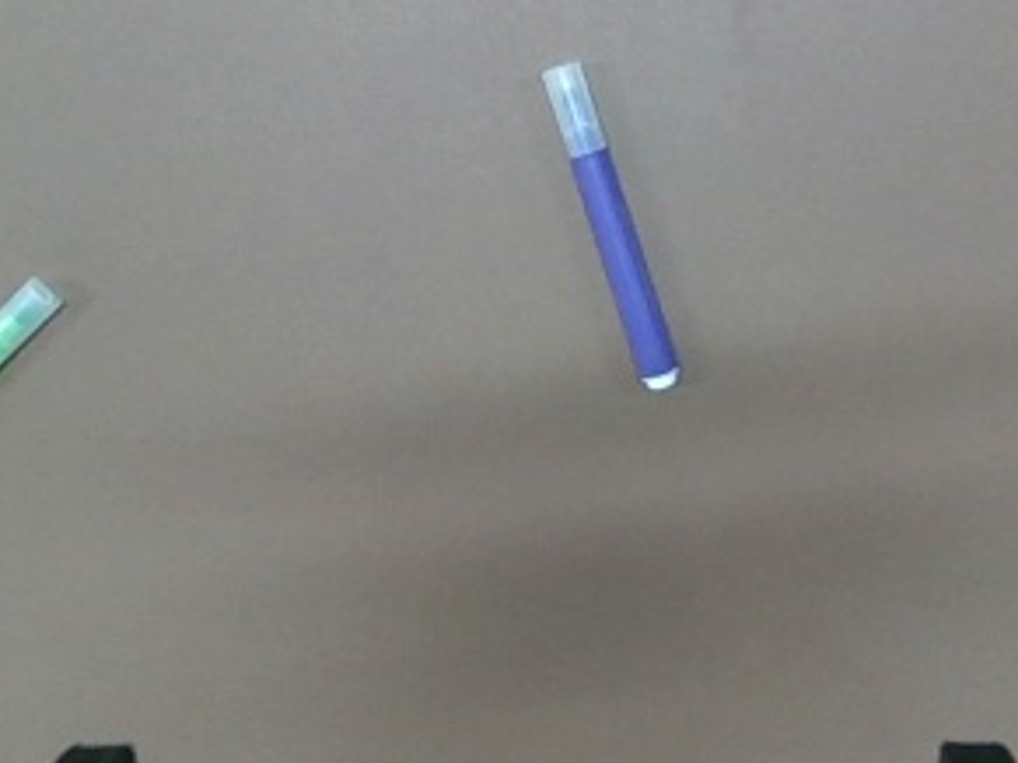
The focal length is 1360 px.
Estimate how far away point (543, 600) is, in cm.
55.5
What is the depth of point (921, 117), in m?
0.528
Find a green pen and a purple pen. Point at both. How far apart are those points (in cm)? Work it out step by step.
Green pen: pixel (29, 309), depth ≈ 53.7 cm
Purple pen: pixel (564, 82), depth ≈ 52.3 cm
Difference across the image ≈ 23.1 cm
Depth difference = 53.7 − 52.3 = 1.4 cm
Straight-line distance = √(difference across the image² + depth difference²) = √(23.1² + 1.4²) = 23.1 cm
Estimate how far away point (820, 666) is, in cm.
55.7
